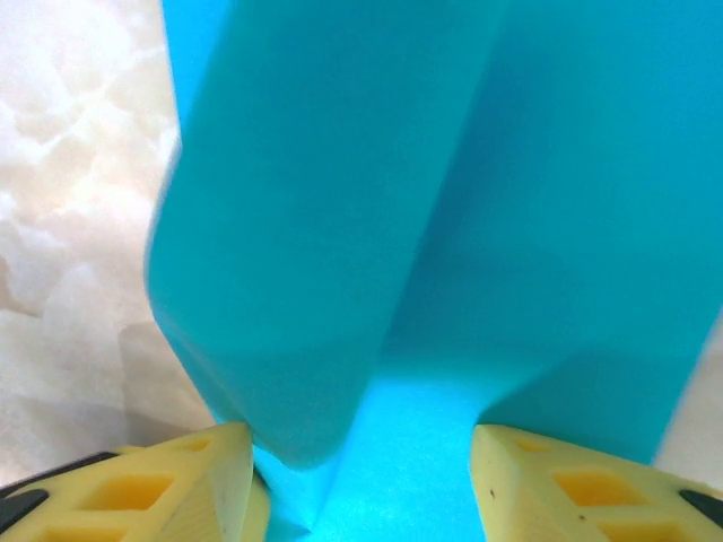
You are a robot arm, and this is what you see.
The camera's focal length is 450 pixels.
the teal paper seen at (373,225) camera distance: 7.8 cm.
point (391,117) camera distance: 6.9 cm.
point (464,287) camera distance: 7.8 cm.
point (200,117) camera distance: 8.1 cm.
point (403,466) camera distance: 10.1 cm.
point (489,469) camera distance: 8.3 cm.
